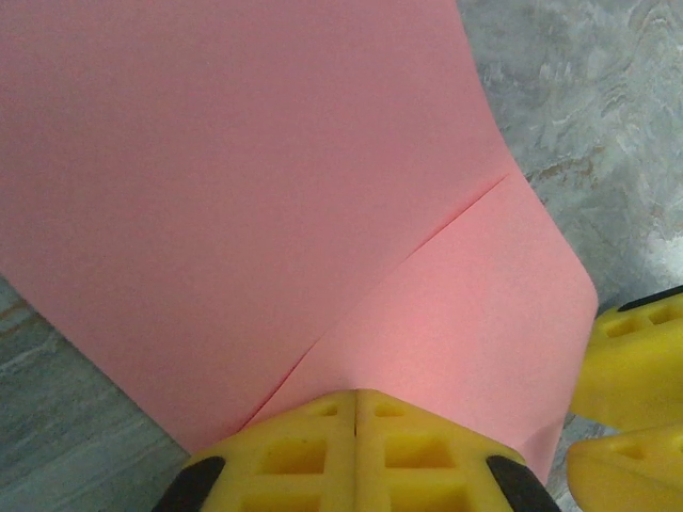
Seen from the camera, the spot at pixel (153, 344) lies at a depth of 6.8 cm.
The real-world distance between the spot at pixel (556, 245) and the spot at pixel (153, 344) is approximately 11.8 cm.
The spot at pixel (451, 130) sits 9.9 cm from the camera.
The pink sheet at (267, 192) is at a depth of 7.5 cm.
